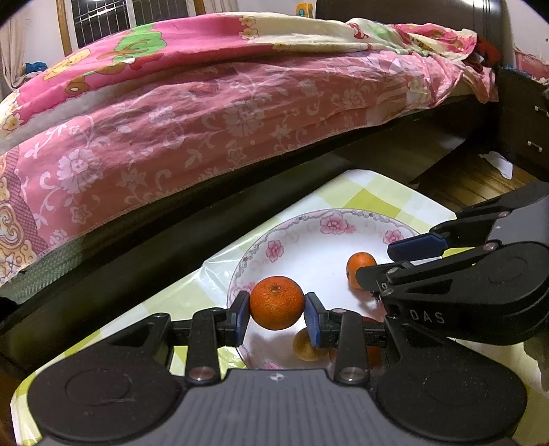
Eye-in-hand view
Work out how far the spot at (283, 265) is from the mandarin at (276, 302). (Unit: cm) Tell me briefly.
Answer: Roughly 8.8 cm.
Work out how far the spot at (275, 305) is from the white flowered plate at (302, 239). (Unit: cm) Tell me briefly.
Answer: Roughly 10.7 cm.
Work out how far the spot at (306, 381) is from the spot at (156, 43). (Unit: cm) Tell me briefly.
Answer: Roughly 36.2 cm.
